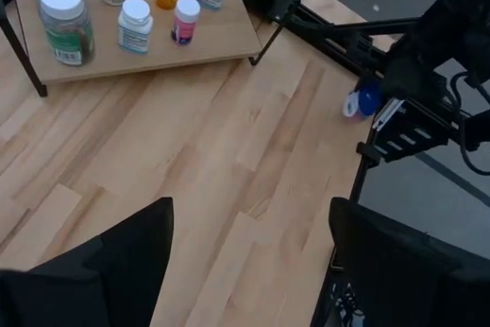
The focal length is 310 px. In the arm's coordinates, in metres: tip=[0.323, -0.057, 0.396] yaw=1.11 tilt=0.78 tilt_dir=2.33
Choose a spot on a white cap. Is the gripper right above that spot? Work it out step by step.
White cap: pixel (62, 5)
Going straight down, the gripper lands at: (149, 263)
Offset right in the image ≈ -0.149 m
Offset up in the image ≈ 0.296 m
Image right, in the arm's axes = (cos(yaw), sin(yaw)) = (cos(1.11), sin(1.11)) = (0.445, 0.896)
Image up, in the arm's axes = (-sin(yaw), cos(yaw)) = (-0.896, 0.445)
Move = offset right × image right + offset up × image up = -0.149 × (0.445, 0.896) + 0.296 × (-0.896, 0.445) = (-0.332, -0.002) m
Goal = tip + move = (0.323, -0.057) + (-0.332, -0.002) = (-0.009, -0.059) m
Length of the move = √((-0.332)² + (-0.002)²) = 0.332 m
Lined up (within 0.02 m)? 0.332 ≥ 0.02, so no
